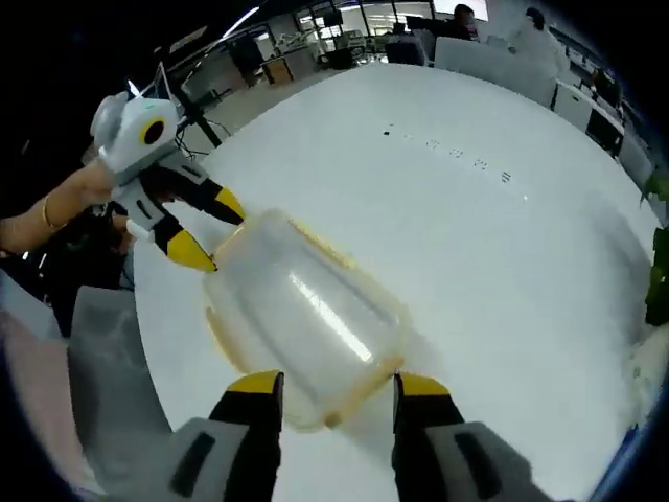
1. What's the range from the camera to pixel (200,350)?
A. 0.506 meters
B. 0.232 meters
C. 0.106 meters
B.
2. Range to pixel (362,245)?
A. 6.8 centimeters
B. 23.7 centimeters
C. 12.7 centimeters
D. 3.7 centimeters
B.
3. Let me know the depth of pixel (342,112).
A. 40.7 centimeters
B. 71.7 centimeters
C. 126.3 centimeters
A.
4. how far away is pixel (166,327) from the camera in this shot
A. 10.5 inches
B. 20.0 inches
A.
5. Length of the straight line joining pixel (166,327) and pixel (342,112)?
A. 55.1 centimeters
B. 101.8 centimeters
A.
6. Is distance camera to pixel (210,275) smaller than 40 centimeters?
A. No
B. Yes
B.
